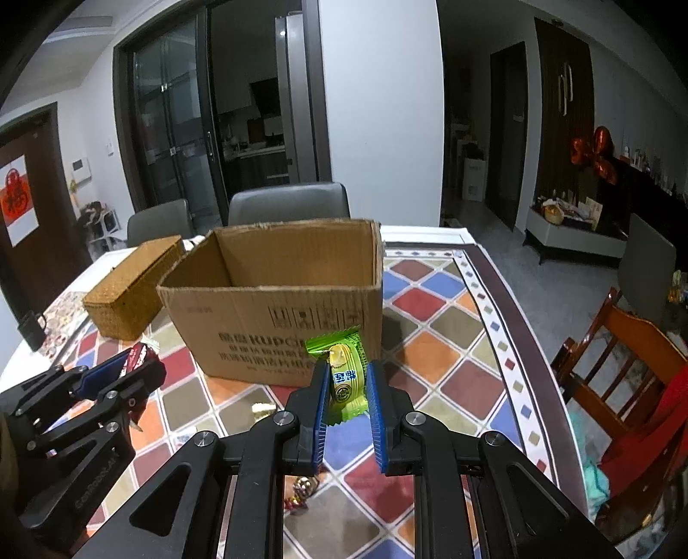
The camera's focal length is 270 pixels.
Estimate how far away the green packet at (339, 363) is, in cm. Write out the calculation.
Actual size ~ 4.0 cm
Endpoints: (331, 333), (355, 416)
Size in pixels = sqrt((355 - 331)**2 + (416 - 333)**2) = 86 px
Distance = focal length * actual size / size in pixels = 270 * 4.0 / 86 = 12.6 cm
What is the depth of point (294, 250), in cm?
34.9
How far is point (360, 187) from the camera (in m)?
1.338
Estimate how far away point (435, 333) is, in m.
0.364
